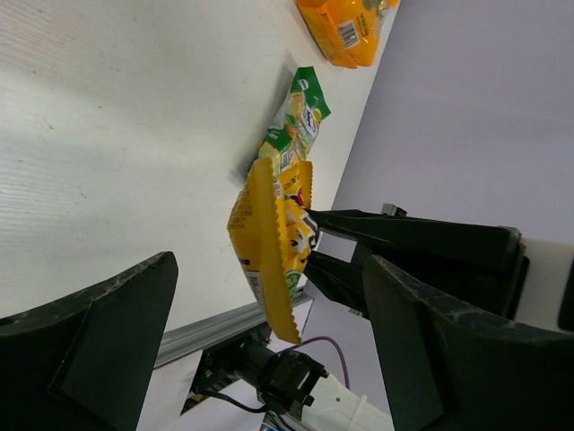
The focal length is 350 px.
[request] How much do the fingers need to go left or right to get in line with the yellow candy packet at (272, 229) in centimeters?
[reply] 0.3cm to the right
